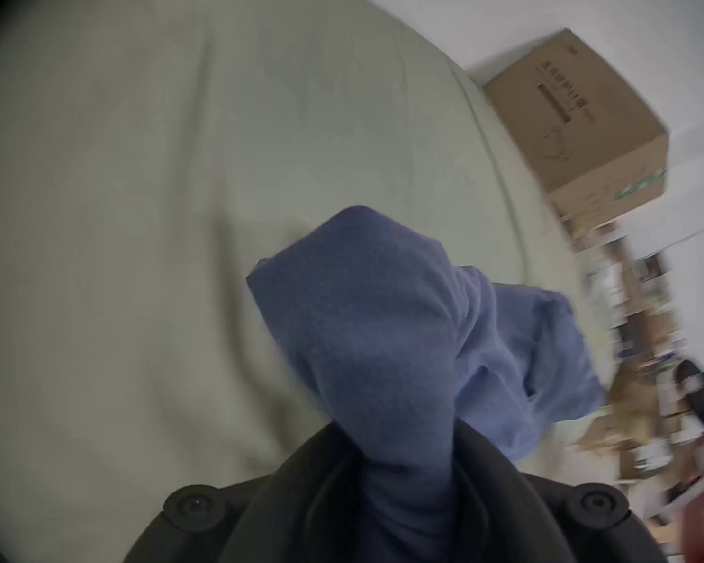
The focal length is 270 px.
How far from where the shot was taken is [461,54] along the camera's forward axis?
0.713m

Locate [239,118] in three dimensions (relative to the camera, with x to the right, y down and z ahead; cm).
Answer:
(-7.4, -10.1, 14.2)

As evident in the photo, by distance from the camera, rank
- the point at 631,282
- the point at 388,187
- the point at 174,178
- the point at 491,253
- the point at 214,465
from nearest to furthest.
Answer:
1. the point at 214,465
2. the point at 174,178
3. the point at 388,187
4. the point at 491,253
5. the point at 631,282

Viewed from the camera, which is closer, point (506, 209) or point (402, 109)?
point (402, 109)

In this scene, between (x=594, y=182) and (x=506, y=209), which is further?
(x=594, y=182)

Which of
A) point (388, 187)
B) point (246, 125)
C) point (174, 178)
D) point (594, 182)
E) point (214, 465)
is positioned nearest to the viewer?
point (214, 465)

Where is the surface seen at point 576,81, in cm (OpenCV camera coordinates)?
(71.8, -69.9, 51.5)

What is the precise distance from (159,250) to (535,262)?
1.434ft

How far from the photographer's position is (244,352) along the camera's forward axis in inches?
4.30

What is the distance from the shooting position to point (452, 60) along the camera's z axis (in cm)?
73.2

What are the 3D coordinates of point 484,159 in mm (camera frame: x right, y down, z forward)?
(213, -206, 379)

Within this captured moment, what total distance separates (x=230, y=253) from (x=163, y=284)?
34 mm

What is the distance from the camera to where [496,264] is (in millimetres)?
258

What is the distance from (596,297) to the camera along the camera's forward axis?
1.919ft

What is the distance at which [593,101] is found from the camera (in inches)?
18.86

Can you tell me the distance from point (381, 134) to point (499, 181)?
0.887ft

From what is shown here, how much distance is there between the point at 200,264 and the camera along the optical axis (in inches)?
4.34

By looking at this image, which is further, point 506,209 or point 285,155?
point 506,209

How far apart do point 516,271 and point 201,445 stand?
338mm

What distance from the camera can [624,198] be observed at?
1.988 ft

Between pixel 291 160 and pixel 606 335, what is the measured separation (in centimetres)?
99.2

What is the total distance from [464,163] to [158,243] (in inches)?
13.55

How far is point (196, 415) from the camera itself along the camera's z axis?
9.0 cm
